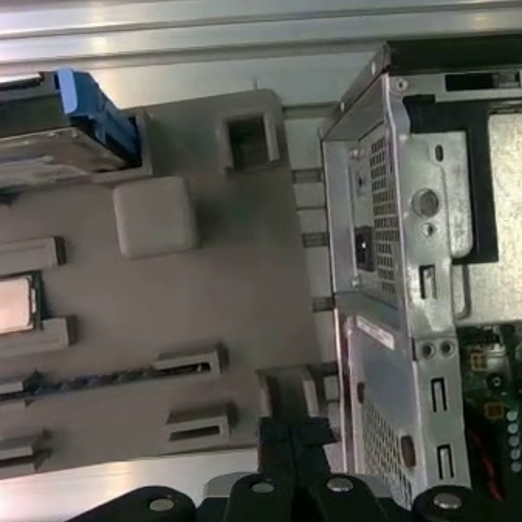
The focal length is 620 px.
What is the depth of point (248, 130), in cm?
34.8
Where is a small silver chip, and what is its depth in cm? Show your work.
Position in the image: (8, 301)
Opposite edges: (3, 280), (10, 334)
Size in the image = sqrt((10 - 3)^2 + (334 - 280)^2) = 54 px
True size: about 3.2 cm
Depth = focal length * true size / size in the image = 620 * 3.2 / 54 = 36.7 cm
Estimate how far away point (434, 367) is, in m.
0.205
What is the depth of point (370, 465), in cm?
29.2
